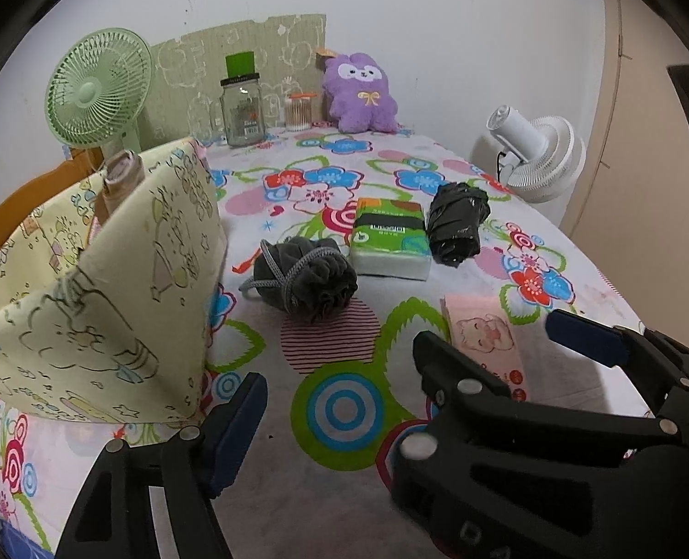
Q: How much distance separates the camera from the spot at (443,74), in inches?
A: approximately 22 inches
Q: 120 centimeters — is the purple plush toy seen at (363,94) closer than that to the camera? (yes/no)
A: yes
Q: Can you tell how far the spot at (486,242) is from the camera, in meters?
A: approximately 0.23 meters
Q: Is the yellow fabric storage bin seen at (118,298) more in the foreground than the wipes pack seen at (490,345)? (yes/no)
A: yes
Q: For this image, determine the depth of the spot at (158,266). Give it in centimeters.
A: approximately 10 centimeters
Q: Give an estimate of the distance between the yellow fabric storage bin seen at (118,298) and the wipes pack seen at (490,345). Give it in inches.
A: approximately 7 inches
